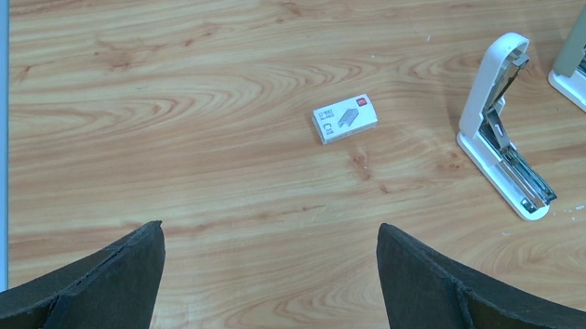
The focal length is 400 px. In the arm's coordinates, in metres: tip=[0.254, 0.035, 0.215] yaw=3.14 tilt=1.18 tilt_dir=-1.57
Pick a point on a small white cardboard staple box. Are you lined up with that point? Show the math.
Small white cardboard staple box: pixel (346, 117)
Spot straight below the gripper: (270, 273)
Error right in the image: about 0.068 m
Error up in the image: about 0.140 m
Image right, in the arm's axes = (cos(yaw), sin(yaw)) = (cos(3.14), sin(3.14)) = (-1.000, 0.002)
Image up, in the arm's axes = (-sin(yaw), cos(yaw)) = (-0.002, -1.000)
Move = error right * image right + error up * image up = 0.068 * (-1.000, 0.002) + 0.140 * (-0.002, -1.000) = (-0.068, -0.140) m
New position = tip + move = (0.254, 0.035) + (-0.068, -0.140) = (0.186, -0.105) m
Distance to move = sqrt((-0.068)^2 + (-0.140)^2) = 0.156 m
Lined up (within 0.02 m)? 0.156 >= 0.02, so no
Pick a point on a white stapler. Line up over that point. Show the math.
White stapler: pixel (527, 193)
Spot straight below the gripper: (270, 273)
Error right in the image: about 0.227 m
Error up in the image: about 0.069 m
Image right, in the arm's axes = (cos(yaw), sin(yaw)) = (cos(3.14), sin(3.14)) = (-1.000, 0.002)
Image up, in the arm's axes = (-sin(yaw), cos(yaw)) = (-0.002, -1.000)
Move = error right * image right + error up * image up = 0.227 * (-1.000, 0.002) + 0.069 * (-0.002, -1.000) = (-0.227, -0.069) m
New position = tip + move = (0.254, 0.035) + (-0.227, -0.069) = (0.027, -0.034) m
Distance to move = sqrt((-0.227)^2 + (-0.069)^2) = 0.237 m
Lined up before the move (within 0.02 m)? 0.237 >= 0.02, so no
